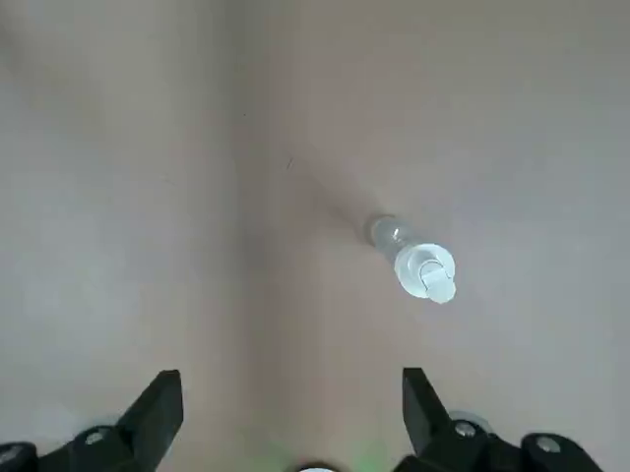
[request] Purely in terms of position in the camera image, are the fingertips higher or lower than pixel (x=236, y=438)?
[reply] higher
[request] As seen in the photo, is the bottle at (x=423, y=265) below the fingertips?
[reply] no
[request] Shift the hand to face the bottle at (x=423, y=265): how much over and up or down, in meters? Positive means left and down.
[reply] [-0.114, -0.002]
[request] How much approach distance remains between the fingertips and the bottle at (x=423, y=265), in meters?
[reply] 0.222
